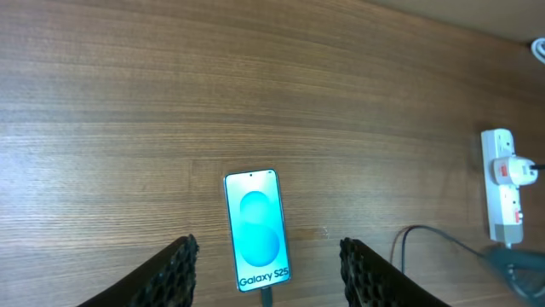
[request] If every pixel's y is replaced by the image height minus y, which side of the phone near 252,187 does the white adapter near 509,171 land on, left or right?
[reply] right
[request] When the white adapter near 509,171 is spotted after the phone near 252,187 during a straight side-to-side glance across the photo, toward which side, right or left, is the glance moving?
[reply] right
